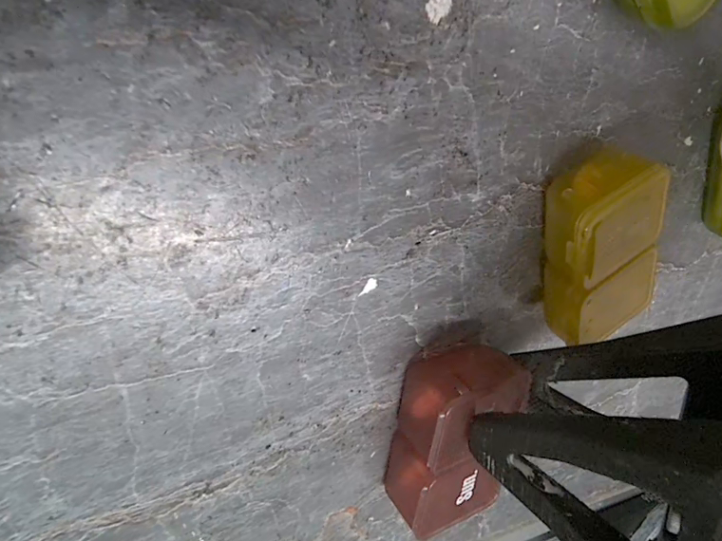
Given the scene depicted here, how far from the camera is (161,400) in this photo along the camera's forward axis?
0.515 feet

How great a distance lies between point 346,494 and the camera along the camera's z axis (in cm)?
21.7

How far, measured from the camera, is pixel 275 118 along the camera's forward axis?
13.9 cm

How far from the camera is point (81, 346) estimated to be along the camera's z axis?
139 mm

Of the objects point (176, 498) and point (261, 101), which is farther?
point (176, 498)

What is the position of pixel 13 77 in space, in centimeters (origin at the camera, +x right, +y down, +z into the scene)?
(-5.8, -3.0, 11.0)

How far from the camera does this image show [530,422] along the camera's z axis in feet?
0.62

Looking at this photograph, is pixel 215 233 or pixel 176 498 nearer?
pixel 215 233

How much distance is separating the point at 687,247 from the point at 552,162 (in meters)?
0.12

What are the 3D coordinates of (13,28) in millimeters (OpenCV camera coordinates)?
(-56, -37, 106)

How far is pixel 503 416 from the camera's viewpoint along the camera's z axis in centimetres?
19.6

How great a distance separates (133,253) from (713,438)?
144mm

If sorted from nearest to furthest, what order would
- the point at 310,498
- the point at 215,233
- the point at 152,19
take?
the point at 152,19, the point at 215,233, the point at 310,498

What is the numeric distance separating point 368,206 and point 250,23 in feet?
0.18

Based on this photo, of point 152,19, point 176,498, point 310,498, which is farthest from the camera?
point 310,498

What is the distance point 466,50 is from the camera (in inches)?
6.26

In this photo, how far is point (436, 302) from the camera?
0.646ft

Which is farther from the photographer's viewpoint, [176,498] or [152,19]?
[176,498]

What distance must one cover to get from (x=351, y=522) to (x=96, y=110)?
0.16 m

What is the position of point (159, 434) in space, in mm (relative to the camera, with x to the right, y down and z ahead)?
(-49, 37, 161)

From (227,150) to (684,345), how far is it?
0.15 meters

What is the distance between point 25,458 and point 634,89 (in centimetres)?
19.8

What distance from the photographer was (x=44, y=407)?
0.14 m
